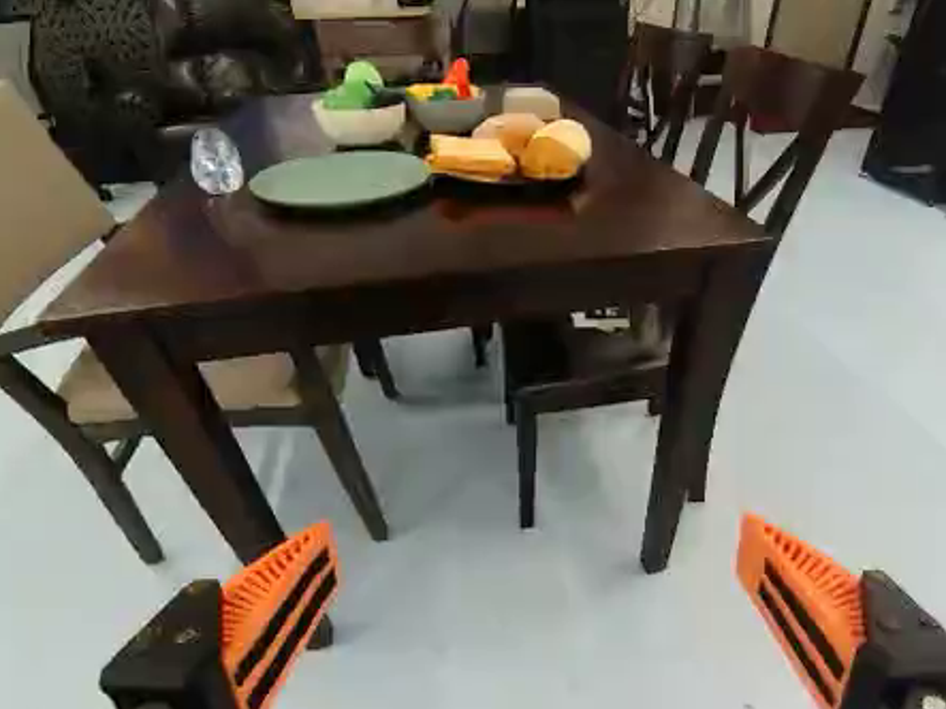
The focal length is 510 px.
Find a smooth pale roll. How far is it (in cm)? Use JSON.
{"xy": [560, 148], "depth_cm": 72.7}
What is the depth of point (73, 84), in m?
2.828
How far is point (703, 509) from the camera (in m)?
1.197
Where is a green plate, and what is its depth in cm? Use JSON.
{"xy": [338, 180], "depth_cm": 75.7}
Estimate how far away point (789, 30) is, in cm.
451.9
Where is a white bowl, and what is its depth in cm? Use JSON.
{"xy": [361, 127], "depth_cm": 88.6}
